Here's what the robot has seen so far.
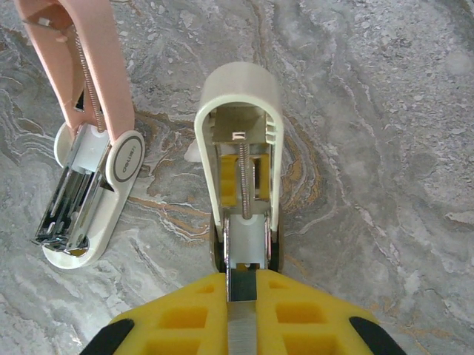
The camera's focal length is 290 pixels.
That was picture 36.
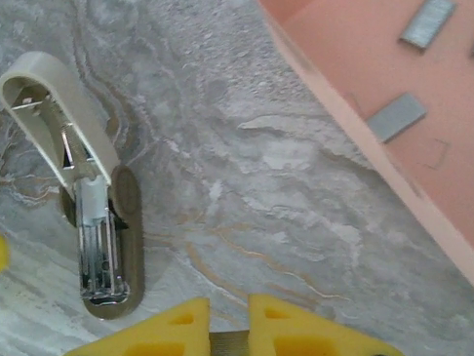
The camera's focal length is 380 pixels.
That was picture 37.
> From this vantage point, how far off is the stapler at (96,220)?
~16.0 cm
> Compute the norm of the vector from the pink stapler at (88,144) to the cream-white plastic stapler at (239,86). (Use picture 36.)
~8.3 cm
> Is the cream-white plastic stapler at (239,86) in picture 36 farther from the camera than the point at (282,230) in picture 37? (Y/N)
N
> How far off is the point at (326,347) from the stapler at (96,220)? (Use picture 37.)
~11.7 cm
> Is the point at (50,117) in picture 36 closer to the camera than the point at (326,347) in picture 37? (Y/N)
N
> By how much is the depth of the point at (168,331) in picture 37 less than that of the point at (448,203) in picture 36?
5.1 cm
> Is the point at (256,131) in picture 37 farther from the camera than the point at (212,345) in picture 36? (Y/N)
Y
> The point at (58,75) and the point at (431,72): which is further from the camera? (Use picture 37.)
The point at (431,72)
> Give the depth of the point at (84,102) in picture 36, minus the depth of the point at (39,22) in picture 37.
-11.3 cm
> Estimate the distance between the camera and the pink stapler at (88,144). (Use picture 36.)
~12.1 cm
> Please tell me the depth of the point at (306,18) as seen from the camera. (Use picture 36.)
~14.9 cm
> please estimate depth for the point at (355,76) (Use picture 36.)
~14.0 cm
